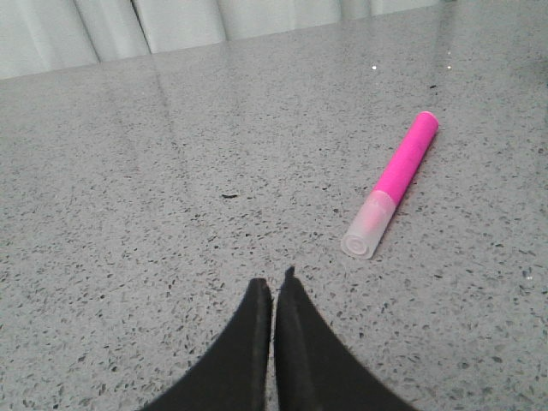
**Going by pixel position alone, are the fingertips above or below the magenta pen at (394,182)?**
below

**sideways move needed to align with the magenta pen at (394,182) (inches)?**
2.6 right

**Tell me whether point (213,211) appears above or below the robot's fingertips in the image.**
above

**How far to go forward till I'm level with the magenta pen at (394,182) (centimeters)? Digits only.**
11.2

